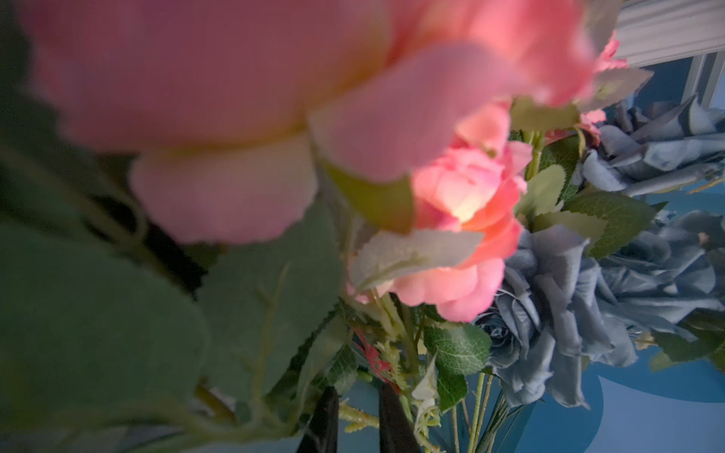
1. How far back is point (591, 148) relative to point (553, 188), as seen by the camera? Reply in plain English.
1.1 in more distance.
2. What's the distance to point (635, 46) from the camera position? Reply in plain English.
The camera is 9.6 in from point (635, 46).
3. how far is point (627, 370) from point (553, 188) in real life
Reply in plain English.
Somewhere around 27.8 in.
